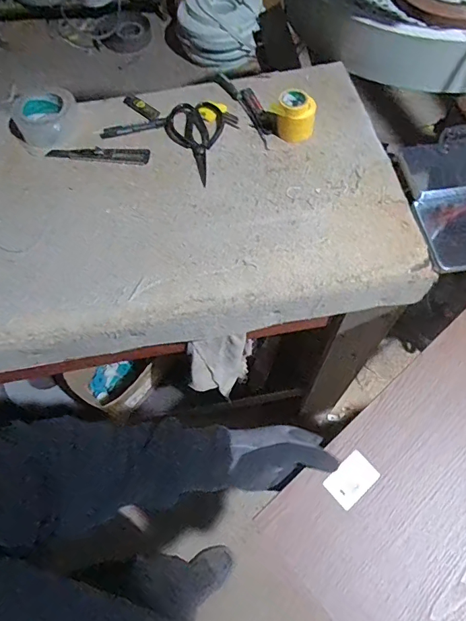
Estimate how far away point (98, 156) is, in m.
0.770
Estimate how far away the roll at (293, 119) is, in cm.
75.3
